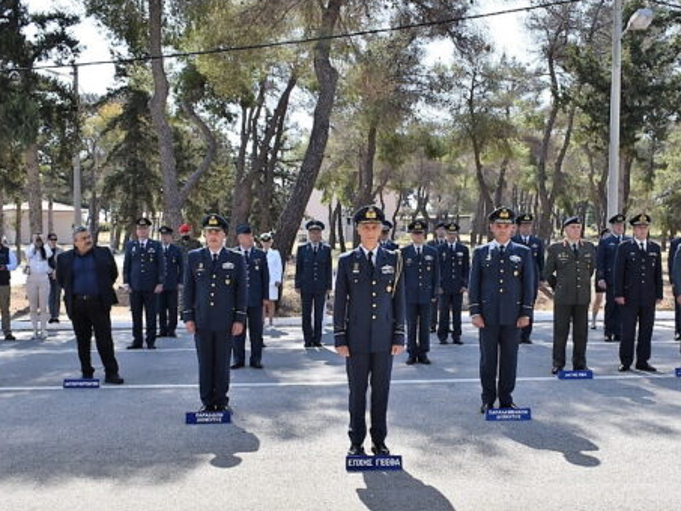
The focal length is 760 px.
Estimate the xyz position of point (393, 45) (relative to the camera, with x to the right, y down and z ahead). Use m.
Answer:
(1.65, -6.52, 23.66)

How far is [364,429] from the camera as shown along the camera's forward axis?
6096 millimetres

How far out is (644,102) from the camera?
2258 cm

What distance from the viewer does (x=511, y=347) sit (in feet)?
24.1

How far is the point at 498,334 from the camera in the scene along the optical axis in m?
7.45

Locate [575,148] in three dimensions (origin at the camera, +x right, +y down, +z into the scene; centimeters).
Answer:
(1356, -621, 4354)

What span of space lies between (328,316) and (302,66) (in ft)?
40.5

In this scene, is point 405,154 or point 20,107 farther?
point 405,154

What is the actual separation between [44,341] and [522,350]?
26.9 feet

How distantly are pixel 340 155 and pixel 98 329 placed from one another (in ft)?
108

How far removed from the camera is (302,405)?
812cm

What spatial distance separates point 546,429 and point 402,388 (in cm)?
228

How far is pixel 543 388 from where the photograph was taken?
8751mm

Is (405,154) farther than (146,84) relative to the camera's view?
Yes

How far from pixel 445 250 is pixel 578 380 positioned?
3.84 meters

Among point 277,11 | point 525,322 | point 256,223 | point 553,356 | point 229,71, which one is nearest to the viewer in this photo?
point 525,322

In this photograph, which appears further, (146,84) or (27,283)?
(146,84)

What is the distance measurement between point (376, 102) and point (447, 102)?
4.15m

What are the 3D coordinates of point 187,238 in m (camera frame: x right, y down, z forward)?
(-2.81, -0.32, 14.10)

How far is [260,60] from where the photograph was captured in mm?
22244

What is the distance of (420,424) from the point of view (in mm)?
7175

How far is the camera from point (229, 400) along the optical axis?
8.29 m

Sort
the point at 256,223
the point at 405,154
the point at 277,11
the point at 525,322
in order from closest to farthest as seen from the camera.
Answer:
the point at 525,322
the point at 277,11
the point at 405,154
the point at 256,223
